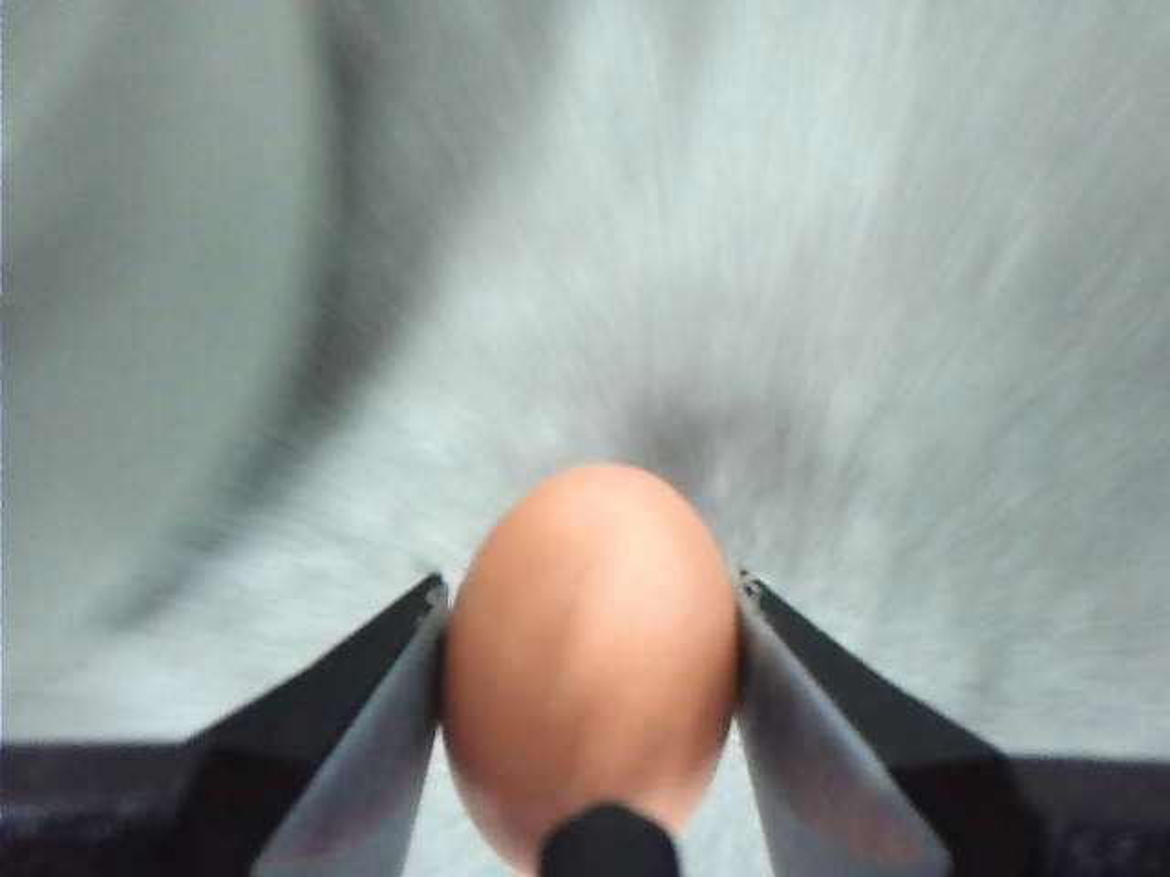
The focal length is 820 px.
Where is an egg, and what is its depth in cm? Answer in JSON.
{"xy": [591, 649], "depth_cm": 10.0}
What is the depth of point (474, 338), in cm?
18.6
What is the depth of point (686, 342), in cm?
18.0
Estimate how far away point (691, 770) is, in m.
0.104
